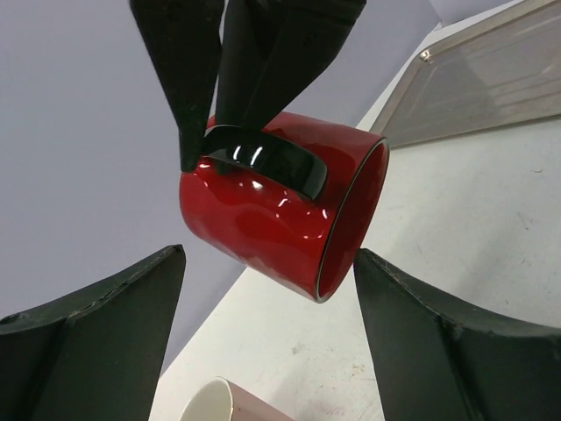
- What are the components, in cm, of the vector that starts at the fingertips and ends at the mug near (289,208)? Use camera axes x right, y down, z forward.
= (1.0, -2.0, -0.3)
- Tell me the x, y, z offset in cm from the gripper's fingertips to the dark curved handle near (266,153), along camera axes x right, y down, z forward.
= (0.1, -3.8, -2.9)
